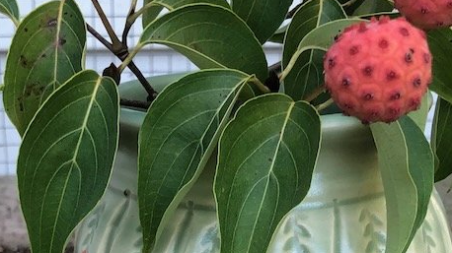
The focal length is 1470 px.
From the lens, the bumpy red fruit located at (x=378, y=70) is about 0.324 meters away.
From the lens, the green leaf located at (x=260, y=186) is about 0.348 meters away.
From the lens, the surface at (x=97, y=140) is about 0.358 meters away.
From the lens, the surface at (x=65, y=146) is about 0.357 meters away.
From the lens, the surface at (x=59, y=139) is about 0.356 meters away.
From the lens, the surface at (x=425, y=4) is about 0.335 meters away.
